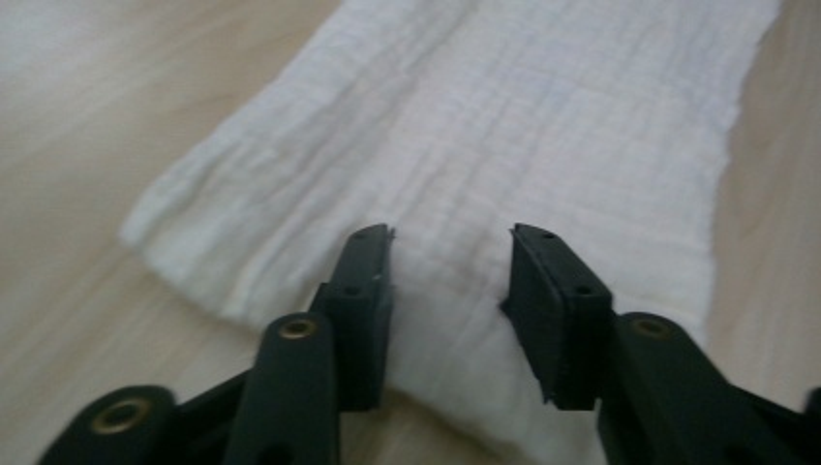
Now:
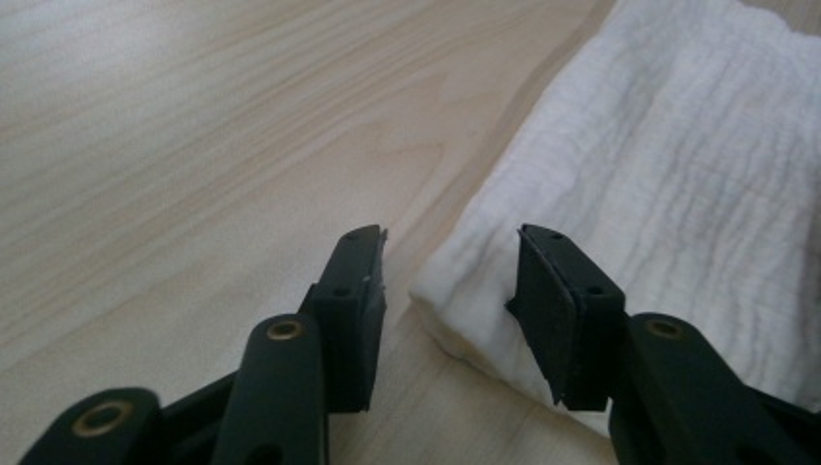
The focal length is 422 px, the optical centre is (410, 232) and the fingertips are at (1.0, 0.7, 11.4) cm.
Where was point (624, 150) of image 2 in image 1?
[432, 57]
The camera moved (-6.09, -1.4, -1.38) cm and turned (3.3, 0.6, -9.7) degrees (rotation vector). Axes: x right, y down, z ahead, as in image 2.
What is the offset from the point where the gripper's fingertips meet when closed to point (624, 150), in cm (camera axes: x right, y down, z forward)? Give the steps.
In image 1: (432, 57)
Lens distortion: small
Without the rotation = (432, 57) rotated by (-3.3, -0.6, 9.7) degrees = (454, 91)
Parallax in x = 454 − 624 = -170 px
Pixels from centre = 454 − 410 = 44 px
Depth = (focal length × move right − pixels from centre × move ahead) ÷ parallax = (422 × (-6.09) − 44 × (-1.38)) ÷ (-170) = (-2569.98 − (-60.72)) ÷ (-170) = -2509.26 ÷ (-170) = 14.8 cm
Right of the camera = (x − centre x) × depth ÷ focal length = (624 − 410) × 14.8 ÷ 422 = 7.5 cm
Down from the camera = (y − centre y) × depth ÷ focal length = (150 − 232) × 14.8 ÷ 422 = -2.9 cm
From the fingertips = (right, down, depth) − fingertips = (7.5, -2.9, 14.8) − (1.0, 0.7, 11.4) = (6.5, -3.6, 3.4) cm
Would closing now pinch that exact spot? no
